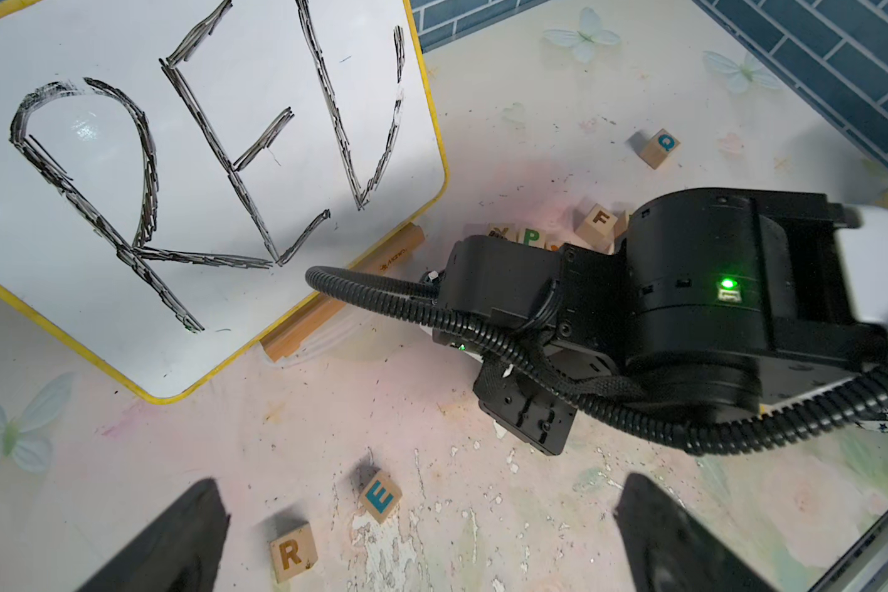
How far vertically does the wood block seen at 293,551 sit from the gripper's forward line, in the gripper's own frame, in millimetres? A rough figure will do. Positive means down. 292
Tell me the along-axis distance from the gripper's tips to the wood block seen at 293,551. Measure in millimetres. A rough figure will do. 146
How far is the wood block seen at 293,551 laterally from where the fingertips are, in millimetres? A rough figure will do. Count left as positive. 107
